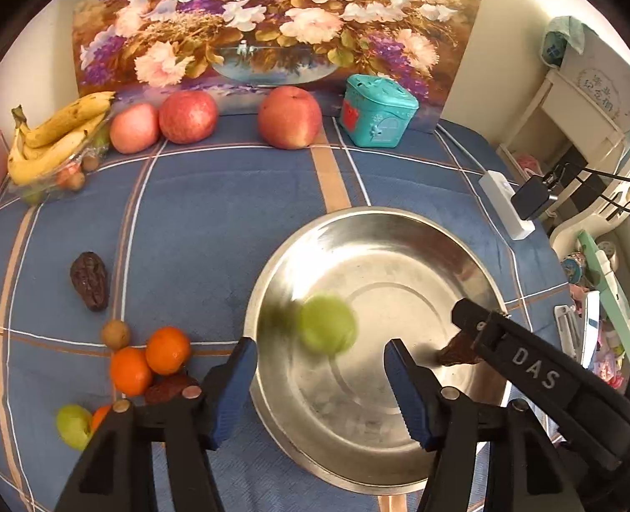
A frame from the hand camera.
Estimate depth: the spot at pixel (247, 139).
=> Approximately 288 mm
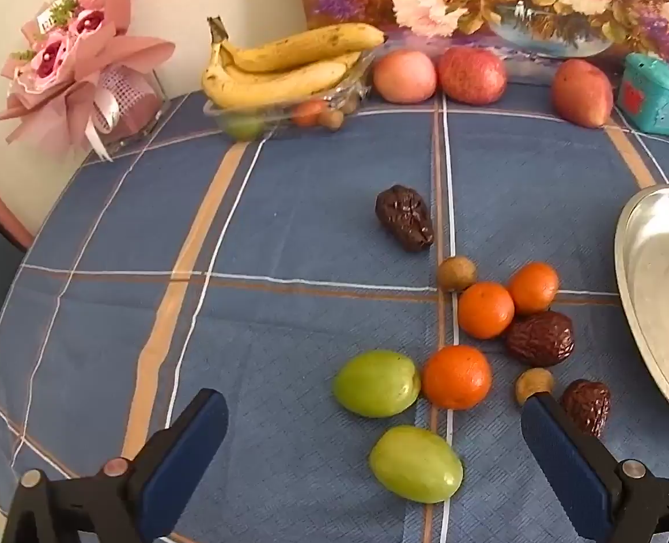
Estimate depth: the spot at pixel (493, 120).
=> Approximately 322 mm
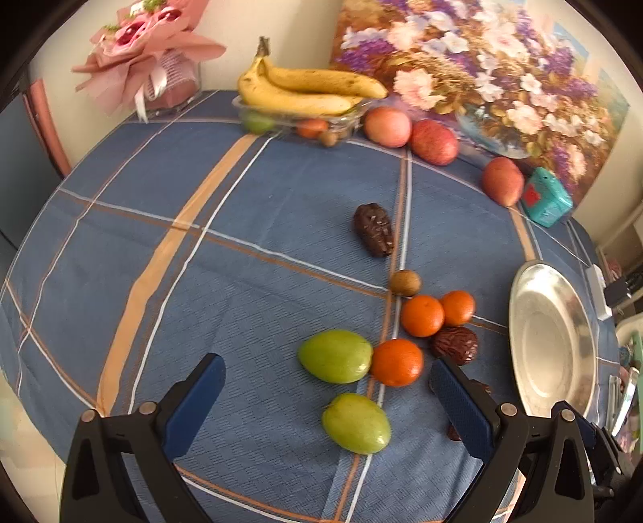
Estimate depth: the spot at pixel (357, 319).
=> Approximately 205 mm
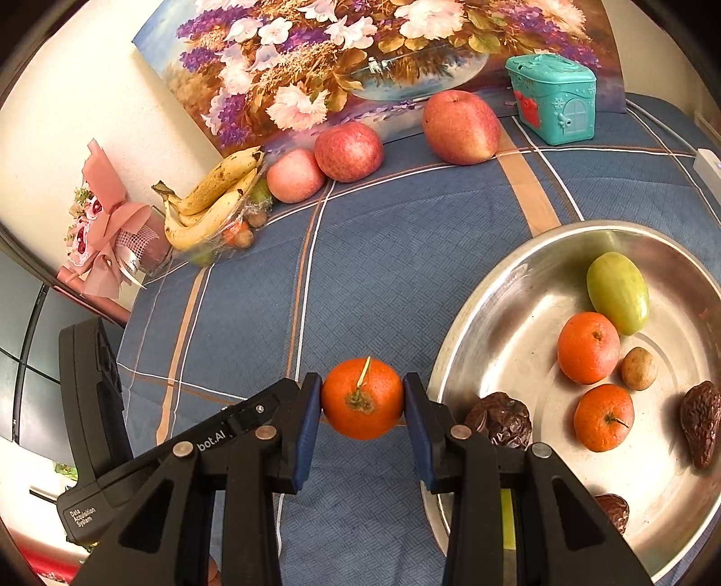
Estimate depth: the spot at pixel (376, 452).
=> Approximately 160 mm
